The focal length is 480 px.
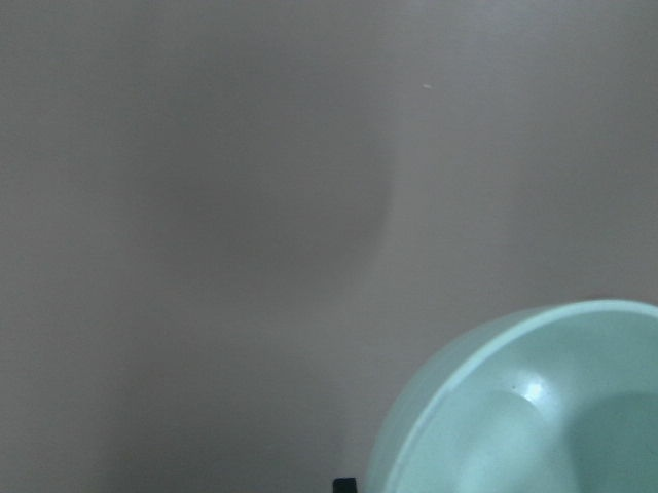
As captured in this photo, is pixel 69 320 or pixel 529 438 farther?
pixel 69 320

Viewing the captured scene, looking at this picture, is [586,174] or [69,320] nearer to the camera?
[69,320]

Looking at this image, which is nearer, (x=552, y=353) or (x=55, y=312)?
(x=552, y=353)

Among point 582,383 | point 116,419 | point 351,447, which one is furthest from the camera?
point 351,447

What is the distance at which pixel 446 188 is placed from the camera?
0.945ft

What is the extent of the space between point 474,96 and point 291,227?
5.27 inches

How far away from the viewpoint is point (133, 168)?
25.1cm

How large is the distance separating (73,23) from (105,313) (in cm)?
14.9

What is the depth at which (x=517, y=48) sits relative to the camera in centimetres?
28.6

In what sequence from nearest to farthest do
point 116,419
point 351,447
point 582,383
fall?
point 582,383, point 116,419, point 351,447

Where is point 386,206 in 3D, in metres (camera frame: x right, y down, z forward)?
(0.033, -0.025, 0.282)

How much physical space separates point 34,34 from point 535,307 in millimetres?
324

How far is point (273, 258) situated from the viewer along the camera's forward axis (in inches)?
10.71

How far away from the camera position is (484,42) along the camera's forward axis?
0.281 m

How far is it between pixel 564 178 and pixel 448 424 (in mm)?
192

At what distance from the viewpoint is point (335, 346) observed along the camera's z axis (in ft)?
0.940

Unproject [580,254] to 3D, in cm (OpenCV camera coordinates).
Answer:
(16.4, 0.3, 31.3)

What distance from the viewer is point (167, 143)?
0.253m

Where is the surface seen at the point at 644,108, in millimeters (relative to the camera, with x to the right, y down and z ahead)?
(204, -92, 309)

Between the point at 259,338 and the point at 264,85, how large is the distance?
14.1cm

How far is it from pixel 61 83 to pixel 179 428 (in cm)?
19.5

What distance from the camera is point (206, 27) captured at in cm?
24.9

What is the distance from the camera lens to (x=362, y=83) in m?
0.270
